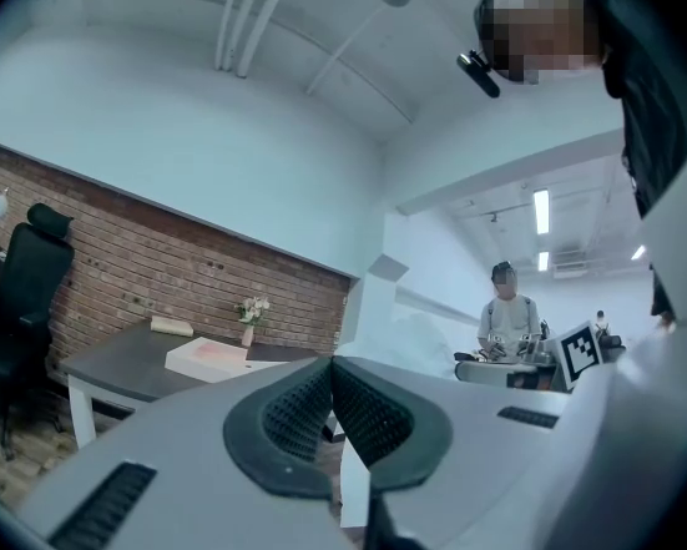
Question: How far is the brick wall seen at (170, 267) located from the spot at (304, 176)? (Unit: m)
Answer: around 1.2 m

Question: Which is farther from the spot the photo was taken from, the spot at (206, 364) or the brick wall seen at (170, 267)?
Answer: the brick wall seen at (170, 267)

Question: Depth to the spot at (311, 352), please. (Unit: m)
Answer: around 1.4 m

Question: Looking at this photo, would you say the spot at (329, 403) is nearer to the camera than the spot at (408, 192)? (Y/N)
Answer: Y

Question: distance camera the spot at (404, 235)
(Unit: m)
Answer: around 1.7 m

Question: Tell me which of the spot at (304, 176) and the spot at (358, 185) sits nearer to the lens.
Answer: the spot at (304, 176)

